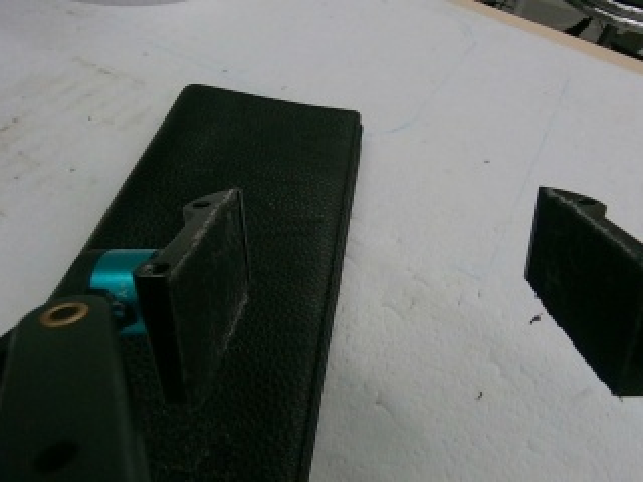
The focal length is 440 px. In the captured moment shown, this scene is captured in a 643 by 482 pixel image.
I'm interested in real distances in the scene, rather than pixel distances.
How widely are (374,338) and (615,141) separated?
205 mm

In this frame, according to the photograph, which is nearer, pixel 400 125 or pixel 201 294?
pixel 201 294

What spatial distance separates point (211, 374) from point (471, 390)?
0.10m

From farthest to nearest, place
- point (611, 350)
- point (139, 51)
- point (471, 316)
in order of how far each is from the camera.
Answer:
point (139, 51)
point (471, 316)
point (611, 350)

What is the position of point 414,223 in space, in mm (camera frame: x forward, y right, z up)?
(199, 43, 8)

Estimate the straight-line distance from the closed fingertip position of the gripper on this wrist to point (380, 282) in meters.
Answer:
0.07

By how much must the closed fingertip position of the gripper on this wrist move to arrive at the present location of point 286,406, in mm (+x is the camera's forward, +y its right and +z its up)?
(20, -27, -43)

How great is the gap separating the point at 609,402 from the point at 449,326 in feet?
0.21

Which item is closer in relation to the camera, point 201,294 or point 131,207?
point 201,294

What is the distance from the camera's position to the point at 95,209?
0.19 metres

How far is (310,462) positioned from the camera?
0.13m

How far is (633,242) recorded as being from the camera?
0.08 metres

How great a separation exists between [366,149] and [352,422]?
13.9 cm

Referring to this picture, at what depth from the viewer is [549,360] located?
160 mm

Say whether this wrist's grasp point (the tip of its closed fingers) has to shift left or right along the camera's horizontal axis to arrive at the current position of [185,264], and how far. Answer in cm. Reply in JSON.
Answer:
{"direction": "left", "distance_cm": 4.1}

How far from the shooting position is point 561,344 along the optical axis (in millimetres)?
165

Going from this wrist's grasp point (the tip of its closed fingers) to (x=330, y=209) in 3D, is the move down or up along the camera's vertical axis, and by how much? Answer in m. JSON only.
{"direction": "up", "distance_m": 0.019}

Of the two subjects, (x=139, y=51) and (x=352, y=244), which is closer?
(x=352, y=244)

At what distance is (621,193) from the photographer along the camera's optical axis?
0.22 metres

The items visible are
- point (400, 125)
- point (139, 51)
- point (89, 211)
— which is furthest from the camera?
point (139, 51)

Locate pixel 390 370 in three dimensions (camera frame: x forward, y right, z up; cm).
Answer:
(15.5, 2.5, -4.6)

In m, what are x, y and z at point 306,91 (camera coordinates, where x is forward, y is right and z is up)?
(0.257, -0.008, 0.088)

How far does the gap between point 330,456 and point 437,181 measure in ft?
0.46

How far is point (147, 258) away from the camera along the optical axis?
0.09 metres

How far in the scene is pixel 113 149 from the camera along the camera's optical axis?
21.6 cm

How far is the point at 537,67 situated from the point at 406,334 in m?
0.24

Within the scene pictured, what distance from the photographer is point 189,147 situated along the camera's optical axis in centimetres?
19.8
